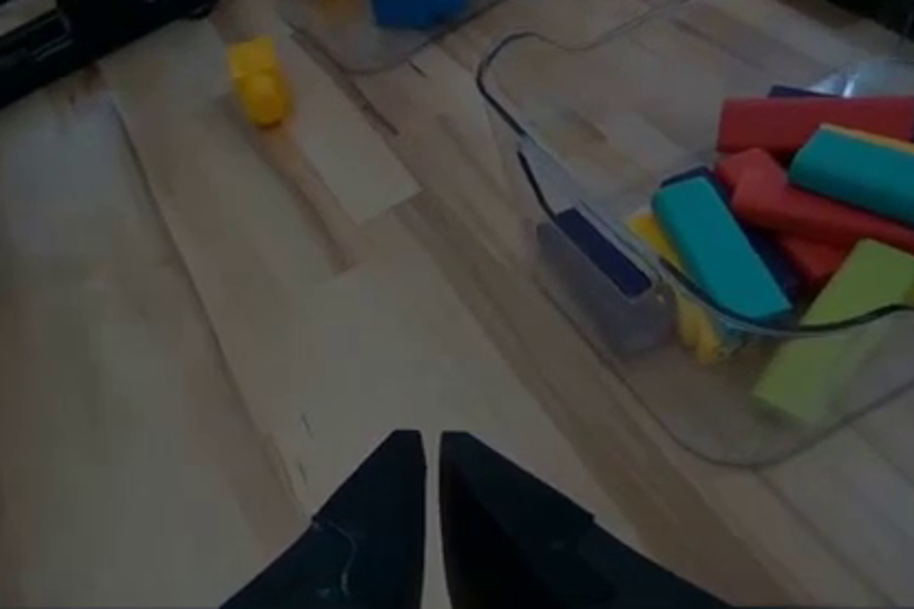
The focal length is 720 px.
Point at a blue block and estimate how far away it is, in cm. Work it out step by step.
Pixel: (725, 265)
Edge pixels: (690, 273), (746, 237)
Size in the image = √((746 − 690)² + (273 − 237)²) = 67 px
Real size ≈ 2.6 cm
Distance from the camera = focal length × real size ÷ size in the image = 720 × 2.6 ÷ 67 = 27.9 cm
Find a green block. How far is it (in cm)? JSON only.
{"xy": [813, 365], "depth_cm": 25.8}
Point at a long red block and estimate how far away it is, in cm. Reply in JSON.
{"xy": [773, 204], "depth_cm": 29.1}
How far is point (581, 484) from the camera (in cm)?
27.8
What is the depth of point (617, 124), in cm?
38.5
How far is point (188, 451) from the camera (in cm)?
33.2
